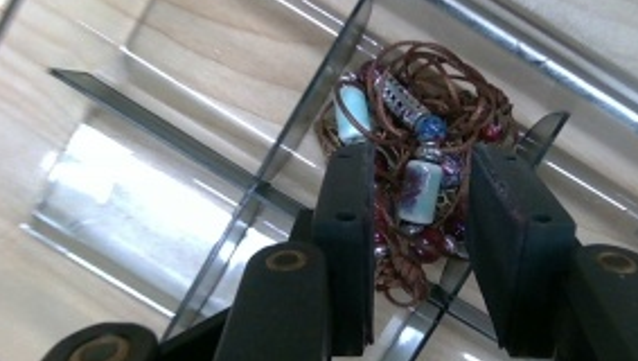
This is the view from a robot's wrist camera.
Comparing how far the spot at (542,122) and the spot at (199,143) are from the camera, the farther is the spot at (199,143).
In camera coordinates, the spot at (553,84) has a depth of 13.9 cm.
In this image, the depth of the spot at (603,310) is roughly 5.7 cm.
The actual distance between the spot at (603,310) and the spot at (219,131) is close to 12.1 cm.
The camera is separated from the spot at (219,131) by 15.5 cm.
The depth of the spot at (447,82) is 12.9 cm.
